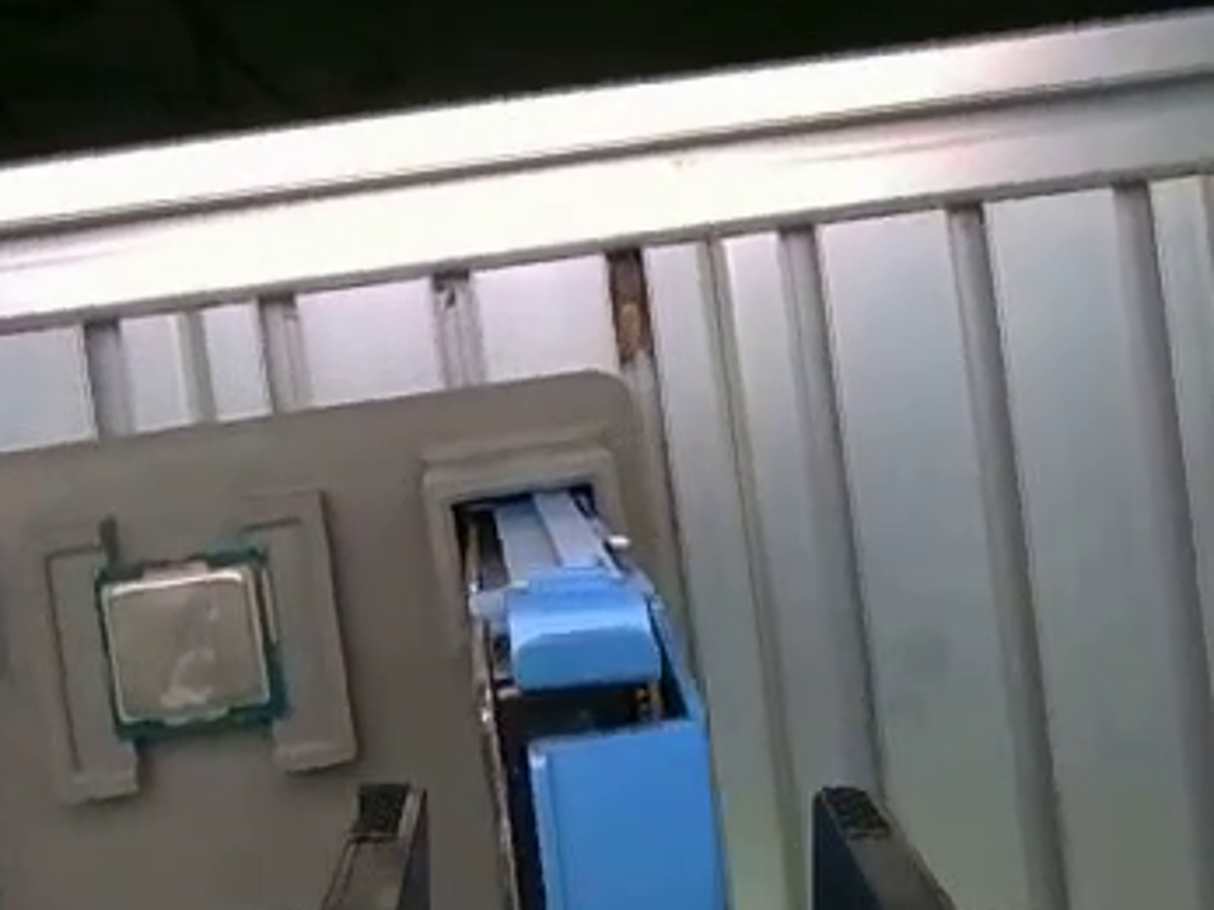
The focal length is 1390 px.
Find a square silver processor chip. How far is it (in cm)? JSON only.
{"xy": [187, 635], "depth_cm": 29.3}
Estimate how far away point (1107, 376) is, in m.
0.321
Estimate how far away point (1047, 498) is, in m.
0.321
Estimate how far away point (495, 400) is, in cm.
30.9
